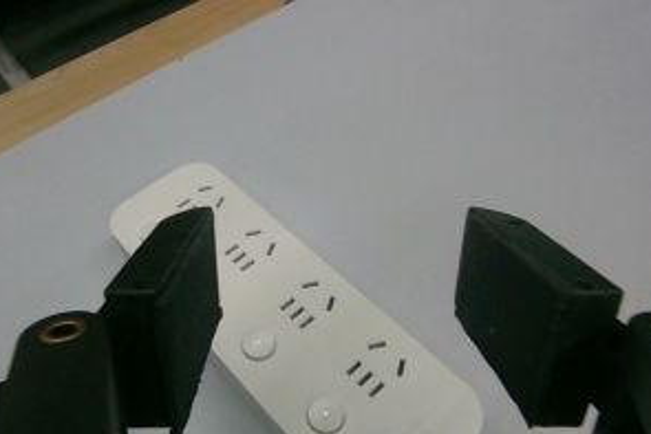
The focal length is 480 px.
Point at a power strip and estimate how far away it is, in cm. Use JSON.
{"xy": [374, 415], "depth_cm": 19.0}
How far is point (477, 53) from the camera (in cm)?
36.8
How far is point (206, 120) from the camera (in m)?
0.341
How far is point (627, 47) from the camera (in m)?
0.361
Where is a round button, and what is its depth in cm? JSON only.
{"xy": [325, 410], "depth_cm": 19.0}
